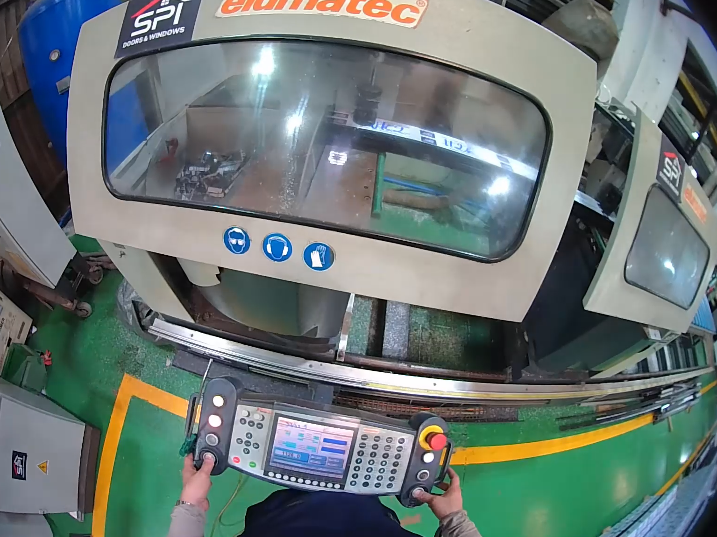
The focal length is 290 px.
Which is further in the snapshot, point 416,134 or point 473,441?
point 473,441

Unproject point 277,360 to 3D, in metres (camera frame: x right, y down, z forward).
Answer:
(-0.313, 0.364, 1.062)

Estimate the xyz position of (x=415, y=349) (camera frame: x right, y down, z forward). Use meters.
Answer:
(0.358, 0.499, 1.719)

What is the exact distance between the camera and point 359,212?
0.57m

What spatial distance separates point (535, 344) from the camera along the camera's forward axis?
110.5 cm

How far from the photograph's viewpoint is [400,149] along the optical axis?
711 mm

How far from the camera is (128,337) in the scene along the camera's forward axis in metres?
1.43

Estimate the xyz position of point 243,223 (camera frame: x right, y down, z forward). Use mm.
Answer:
(-173, -69, 407)

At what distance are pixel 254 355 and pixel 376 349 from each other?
74.4 cm

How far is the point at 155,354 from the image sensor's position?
1.41 meters

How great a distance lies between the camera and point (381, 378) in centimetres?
109.0

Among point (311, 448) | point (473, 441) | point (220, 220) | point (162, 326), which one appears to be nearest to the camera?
point (220, 220)

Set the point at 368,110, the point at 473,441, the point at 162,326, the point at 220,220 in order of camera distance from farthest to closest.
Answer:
the point at 473,441, the point at 162,326, the point at 368,110, the point at 220,220

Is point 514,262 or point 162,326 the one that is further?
point 162,326

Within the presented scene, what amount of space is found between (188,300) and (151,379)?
81.7 centimetres

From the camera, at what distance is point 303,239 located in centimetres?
41.5

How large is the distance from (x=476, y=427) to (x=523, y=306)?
52.29 inches

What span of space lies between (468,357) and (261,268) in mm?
1590

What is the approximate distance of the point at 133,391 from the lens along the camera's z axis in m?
1.25

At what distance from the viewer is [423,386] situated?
1103 mm

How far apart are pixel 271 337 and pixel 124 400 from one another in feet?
4.26

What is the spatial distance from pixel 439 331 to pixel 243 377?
4.073ft
